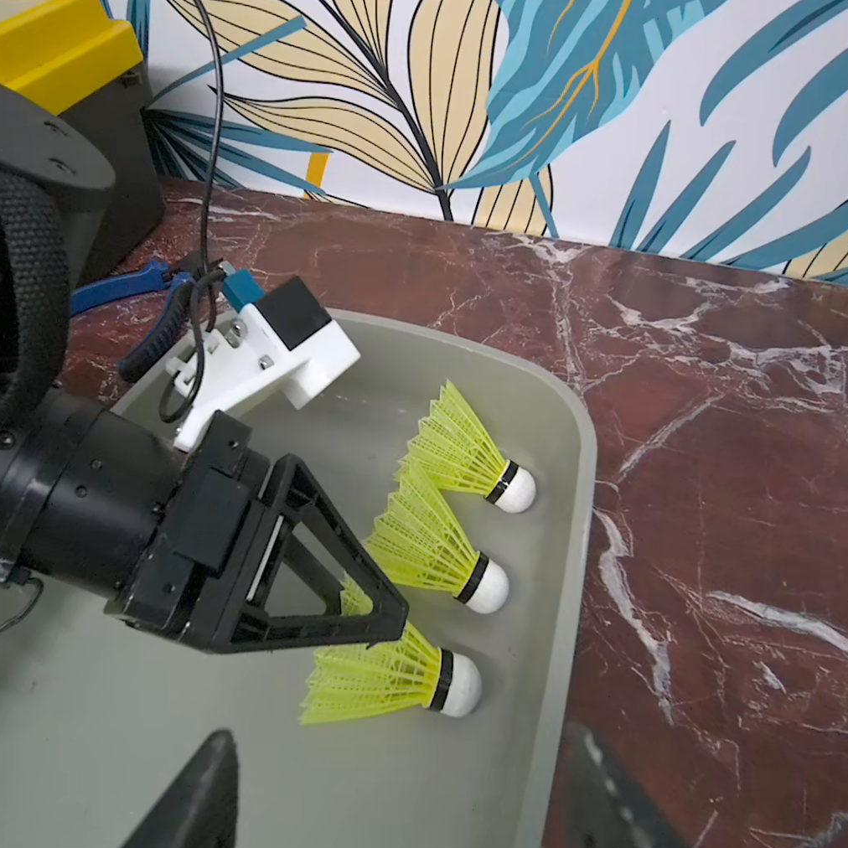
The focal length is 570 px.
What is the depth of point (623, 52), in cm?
46.3
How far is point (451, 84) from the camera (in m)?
0.517
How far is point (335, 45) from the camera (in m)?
0.525
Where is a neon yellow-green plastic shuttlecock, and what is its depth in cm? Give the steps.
Position in the image: (403, 674)
Endpoints: (311, 675), (475, 667)
Size in pixels = sqrt((475 - 311)^2 + (675 - 667)^2) = 164 px
Real size: about 7.6 cm
Depth = focal length * real size / size in pixels = 570 * 7.6 / 164 = 26.4 cm
